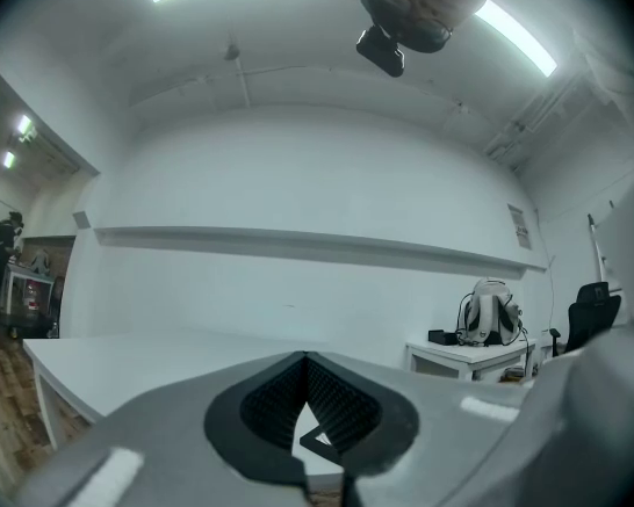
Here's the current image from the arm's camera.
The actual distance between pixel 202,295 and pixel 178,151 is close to 1433 millimetres.
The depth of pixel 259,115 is 1455 millimetres.
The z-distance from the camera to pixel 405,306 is 1177 millimetres.
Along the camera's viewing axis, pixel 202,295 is 1077 millimetres out.
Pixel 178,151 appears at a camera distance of 1283 millimetres.
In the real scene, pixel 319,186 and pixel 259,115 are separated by 1088 millimetres, point to point.
